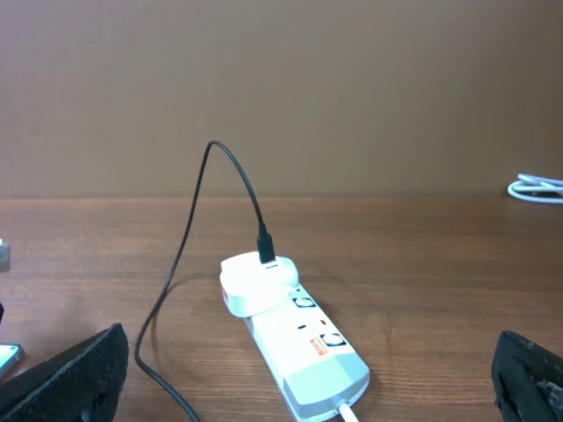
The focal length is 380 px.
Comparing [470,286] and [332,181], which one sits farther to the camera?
[332,181]

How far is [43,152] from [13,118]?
65 millimetres

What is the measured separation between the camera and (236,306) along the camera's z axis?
1.108ft

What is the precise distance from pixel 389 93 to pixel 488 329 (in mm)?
364

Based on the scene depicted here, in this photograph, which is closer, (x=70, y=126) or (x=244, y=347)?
(x=244, y=347)

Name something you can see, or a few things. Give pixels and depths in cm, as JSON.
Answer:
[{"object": "socket", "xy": [296, 340], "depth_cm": 31.1}]

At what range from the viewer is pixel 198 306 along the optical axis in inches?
15.71

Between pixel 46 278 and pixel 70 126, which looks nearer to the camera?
pixel 46 278

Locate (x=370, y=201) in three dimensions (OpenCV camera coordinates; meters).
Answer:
(0.145, -0.016, 0.609)

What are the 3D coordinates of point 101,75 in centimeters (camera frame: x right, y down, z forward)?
(-27.1, -20.5, 59.4)

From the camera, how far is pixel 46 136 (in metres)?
0.65

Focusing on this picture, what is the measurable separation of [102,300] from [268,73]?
375 millimetres

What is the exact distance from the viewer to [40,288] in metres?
0.45

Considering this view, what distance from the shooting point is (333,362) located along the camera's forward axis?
0.948 ft

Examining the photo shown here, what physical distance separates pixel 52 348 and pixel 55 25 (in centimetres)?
45.9

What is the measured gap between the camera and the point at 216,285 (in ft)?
1.41

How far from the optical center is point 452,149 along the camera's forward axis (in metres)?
0.59

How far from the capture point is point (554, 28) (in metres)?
0.49
